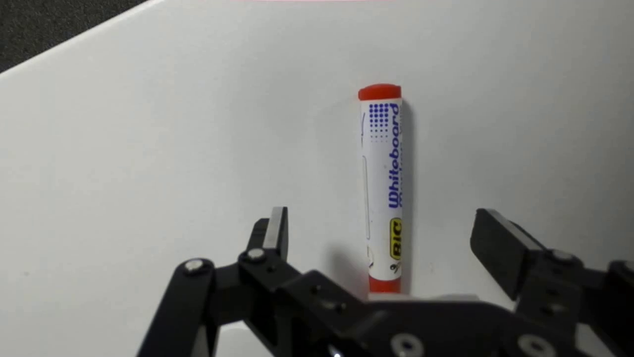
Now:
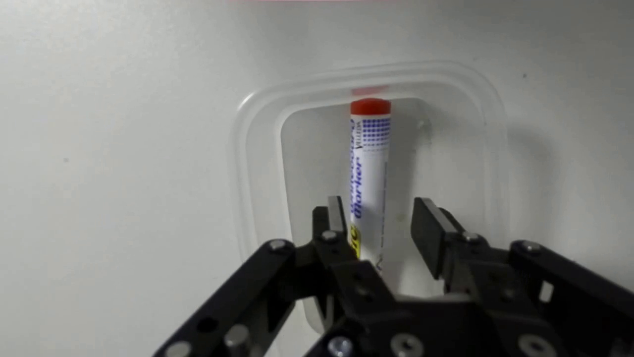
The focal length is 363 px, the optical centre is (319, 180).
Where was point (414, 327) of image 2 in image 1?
on the gripper
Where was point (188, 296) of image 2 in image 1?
out of view
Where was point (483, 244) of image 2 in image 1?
on the gripper
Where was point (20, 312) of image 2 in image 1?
out of view
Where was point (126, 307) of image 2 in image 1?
out of view
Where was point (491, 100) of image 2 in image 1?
out of view
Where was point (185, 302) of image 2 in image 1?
out of view
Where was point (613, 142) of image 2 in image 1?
out of view
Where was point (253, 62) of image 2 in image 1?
hidden
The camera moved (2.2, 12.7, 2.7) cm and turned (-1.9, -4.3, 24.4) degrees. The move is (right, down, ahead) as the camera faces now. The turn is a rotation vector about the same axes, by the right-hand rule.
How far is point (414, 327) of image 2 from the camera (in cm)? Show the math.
In image 1: it moves with the camera, so can't triangulate
Estimated depth ≈ 8.0 cm
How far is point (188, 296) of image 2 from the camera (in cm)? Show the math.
In image 1: out of view, so can't triangulate
Estimated depth ≈ 23.1 cm
